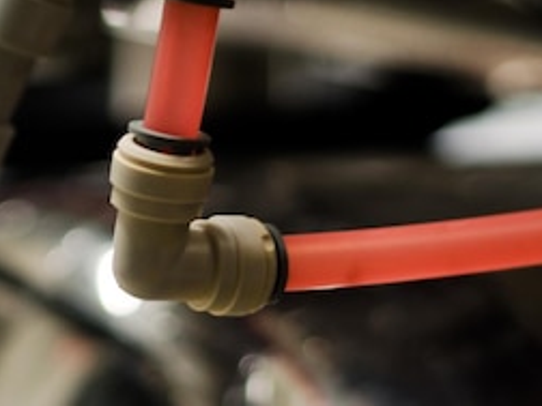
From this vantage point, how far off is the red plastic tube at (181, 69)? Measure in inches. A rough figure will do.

The estimated depth of the red plastic tube at (181, 69) from the camera is 16 inches.

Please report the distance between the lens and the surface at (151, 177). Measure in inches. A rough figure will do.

Along the camera's viewing axis, the surface at (151, 177) is 16 inches out.

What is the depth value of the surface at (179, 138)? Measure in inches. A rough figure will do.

The camera sees the surface at (179, 138) at a depth of 16 inches.

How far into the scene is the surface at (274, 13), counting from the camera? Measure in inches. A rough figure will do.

From where the picture was taken, the surface at (274, 13) is about 28 inches away.

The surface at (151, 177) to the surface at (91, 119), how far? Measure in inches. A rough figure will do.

The 3D distance between the surface at (151, 177) and the surface at (91, 119) comes to 12 inches.

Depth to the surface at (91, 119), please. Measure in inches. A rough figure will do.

The surface at (91, 119) lies at roughly 28 inches from the camera.

